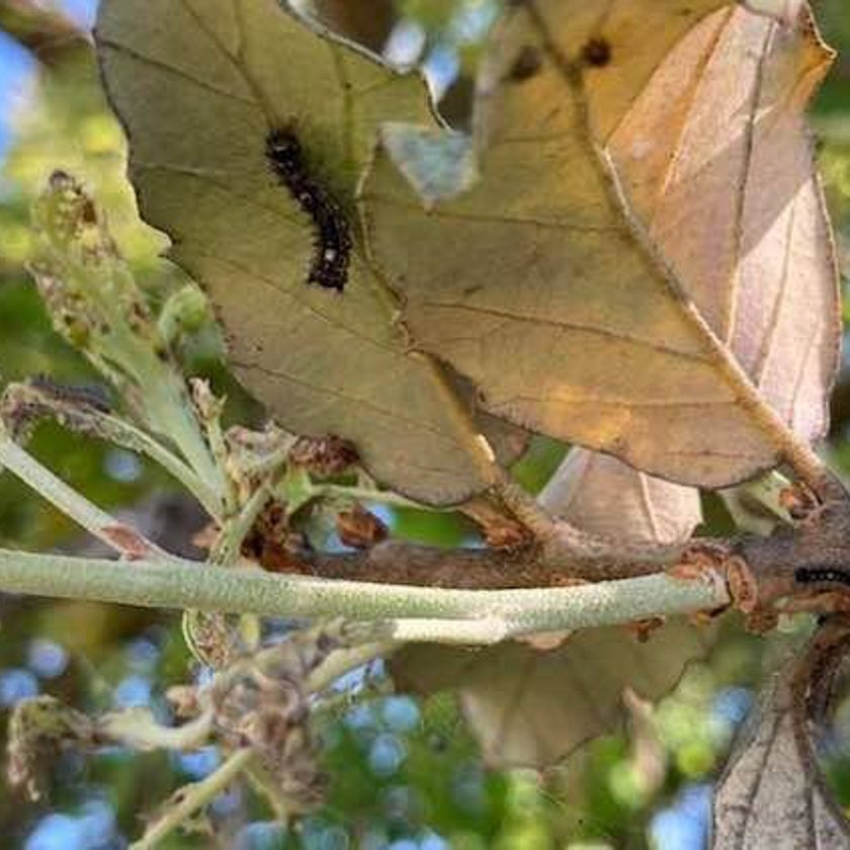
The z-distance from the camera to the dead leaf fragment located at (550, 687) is 33 centimetres.
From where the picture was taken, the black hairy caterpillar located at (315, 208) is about 26 centimetres away.
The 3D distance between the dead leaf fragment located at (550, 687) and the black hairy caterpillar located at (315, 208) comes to 9 centimetres.
